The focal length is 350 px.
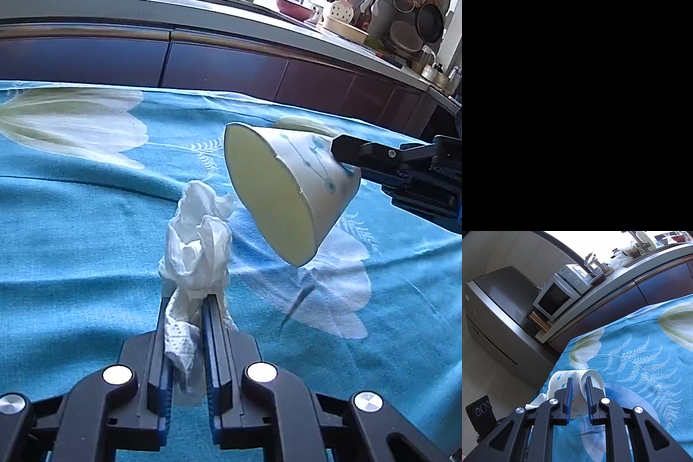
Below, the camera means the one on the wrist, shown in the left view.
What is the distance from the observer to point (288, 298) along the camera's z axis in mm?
227

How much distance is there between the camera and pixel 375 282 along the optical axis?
0.27 meters

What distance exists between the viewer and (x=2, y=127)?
0.25 metres

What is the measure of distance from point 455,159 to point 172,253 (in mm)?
160

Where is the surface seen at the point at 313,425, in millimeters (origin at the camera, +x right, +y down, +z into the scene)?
(18, 40, 63)

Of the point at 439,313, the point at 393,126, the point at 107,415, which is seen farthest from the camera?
the point at 393,126

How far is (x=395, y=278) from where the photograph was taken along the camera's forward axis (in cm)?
28.8

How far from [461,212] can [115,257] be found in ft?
0.78

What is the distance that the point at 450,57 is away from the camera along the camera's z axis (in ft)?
5.03

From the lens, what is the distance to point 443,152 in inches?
6.51

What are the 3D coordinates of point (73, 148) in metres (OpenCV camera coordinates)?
(-0.126, -0.066, 0.254)

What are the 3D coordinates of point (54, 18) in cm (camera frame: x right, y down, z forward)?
(-26.8, -33.7, 42.0)

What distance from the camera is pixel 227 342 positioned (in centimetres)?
9.5

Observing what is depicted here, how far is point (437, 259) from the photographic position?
0.34 m

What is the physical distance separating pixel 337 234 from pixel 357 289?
0.203 ft

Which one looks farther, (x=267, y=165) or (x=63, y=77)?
(x=63, y=77)

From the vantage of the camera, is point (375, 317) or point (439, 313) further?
point (439, 313)

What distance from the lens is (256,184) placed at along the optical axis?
0.20m

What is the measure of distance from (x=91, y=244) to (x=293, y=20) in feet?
4.00

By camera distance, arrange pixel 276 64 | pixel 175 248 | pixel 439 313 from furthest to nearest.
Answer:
1. pixel 276 64
2. pixel 439 313
3. pixel 175 248

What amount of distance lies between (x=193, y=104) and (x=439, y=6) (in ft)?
6.96

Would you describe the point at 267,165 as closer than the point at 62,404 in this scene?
No

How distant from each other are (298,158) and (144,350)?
0.436ft
